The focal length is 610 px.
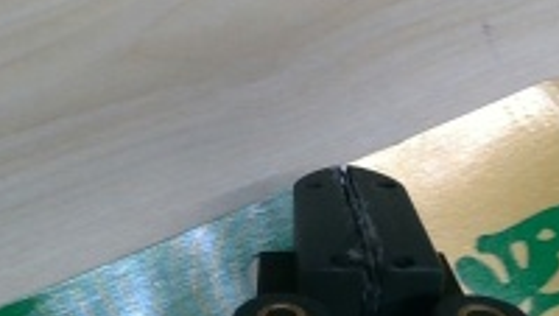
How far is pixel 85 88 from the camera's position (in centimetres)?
13.0

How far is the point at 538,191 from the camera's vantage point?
121mm

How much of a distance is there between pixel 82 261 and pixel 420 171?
69 mm

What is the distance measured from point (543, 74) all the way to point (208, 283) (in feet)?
0.277

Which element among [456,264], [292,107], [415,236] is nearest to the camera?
[415,236]

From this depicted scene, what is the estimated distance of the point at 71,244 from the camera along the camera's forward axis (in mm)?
117

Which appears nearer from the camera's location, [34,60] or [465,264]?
[465,264]

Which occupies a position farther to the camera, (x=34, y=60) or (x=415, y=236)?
(x=34, y=60)

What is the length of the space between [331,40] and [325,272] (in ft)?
0.236

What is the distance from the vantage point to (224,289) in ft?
0.370

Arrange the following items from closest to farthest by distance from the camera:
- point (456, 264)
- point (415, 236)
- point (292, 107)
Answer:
point (415, 236)
point (456, 264)
point (292, 107)

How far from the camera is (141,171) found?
12.3cm

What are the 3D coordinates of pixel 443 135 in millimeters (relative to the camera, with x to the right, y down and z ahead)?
(34, -5, 126)

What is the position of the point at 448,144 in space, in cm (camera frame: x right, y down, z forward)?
(3.5, -0.3, 12.6)

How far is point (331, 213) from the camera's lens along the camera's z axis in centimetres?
8.8

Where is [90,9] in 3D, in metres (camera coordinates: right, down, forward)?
(-0.042, -0.033, 0.138)

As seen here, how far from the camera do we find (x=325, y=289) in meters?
0.077

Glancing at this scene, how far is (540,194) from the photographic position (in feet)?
0.398

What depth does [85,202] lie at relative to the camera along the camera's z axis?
0.120 metres

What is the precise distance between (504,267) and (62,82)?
98 millimetres

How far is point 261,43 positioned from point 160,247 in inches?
1.97

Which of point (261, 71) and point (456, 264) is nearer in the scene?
point (456, 264)
